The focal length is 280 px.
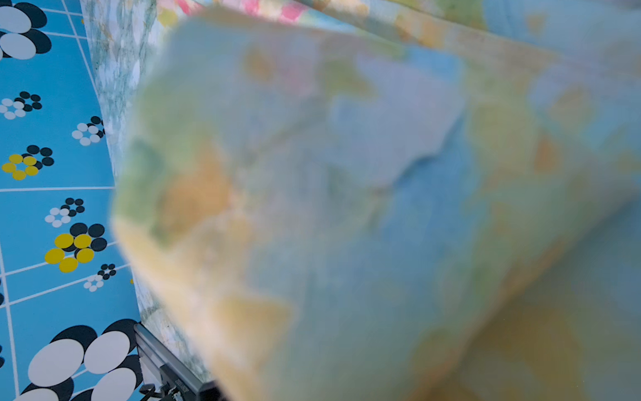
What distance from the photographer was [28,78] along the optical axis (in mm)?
565

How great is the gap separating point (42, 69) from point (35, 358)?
534mm

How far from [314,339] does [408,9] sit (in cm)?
12.9

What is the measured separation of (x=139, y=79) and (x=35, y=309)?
0.50 meters

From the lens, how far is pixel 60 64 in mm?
597

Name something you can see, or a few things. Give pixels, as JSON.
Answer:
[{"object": "skirt", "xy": [344, 194]}]

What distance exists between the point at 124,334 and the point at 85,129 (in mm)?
439

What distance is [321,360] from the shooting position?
0.07 meters

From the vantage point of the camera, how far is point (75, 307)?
607 millimetres

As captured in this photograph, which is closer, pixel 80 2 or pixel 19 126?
pixel 19 126

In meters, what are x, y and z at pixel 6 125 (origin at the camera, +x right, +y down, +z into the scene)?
(-0.606, -0.136, 0.545)

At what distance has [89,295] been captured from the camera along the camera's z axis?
623 mm

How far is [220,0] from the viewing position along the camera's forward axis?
186 millimetres

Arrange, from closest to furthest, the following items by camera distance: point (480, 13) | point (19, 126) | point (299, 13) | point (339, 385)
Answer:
1. point (339, 385)
2. point (480, 13)
3. point (299, 13)
4. point (19, 126)

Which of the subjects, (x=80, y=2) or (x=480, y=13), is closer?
(x=480, y=13)

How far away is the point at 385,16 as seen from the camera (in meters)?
0.13

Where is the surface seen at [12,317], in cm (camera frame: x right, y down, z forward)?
(-57.0, 19.9, 54.9)

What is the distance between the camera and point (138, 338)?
66.6 centimetres
